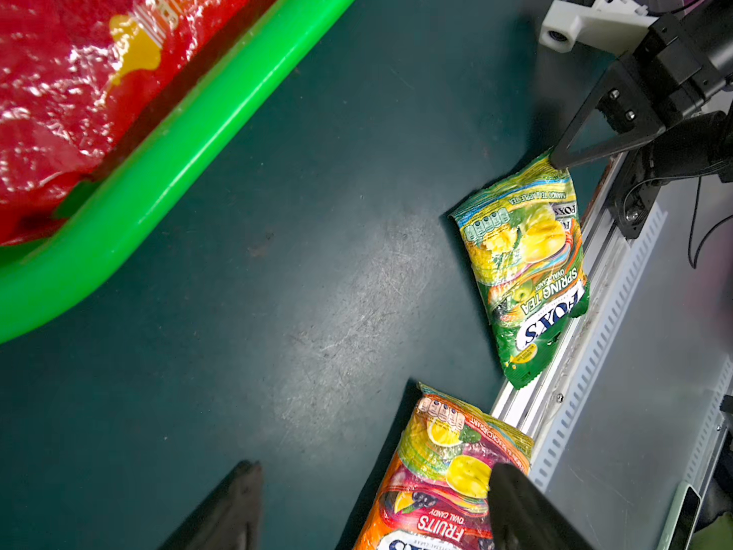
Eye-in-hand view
sideways offset of the red bag located at (x=31, y=80) from fingertips = left by 10 cm
the red bag located at (x=31, y=80) forward distance from tips along the gripper's pointing direction = 5 cm
hand-cam up/down offset from the gripper axis to the red bag located at (x=31, y=80) = up by 10 cm
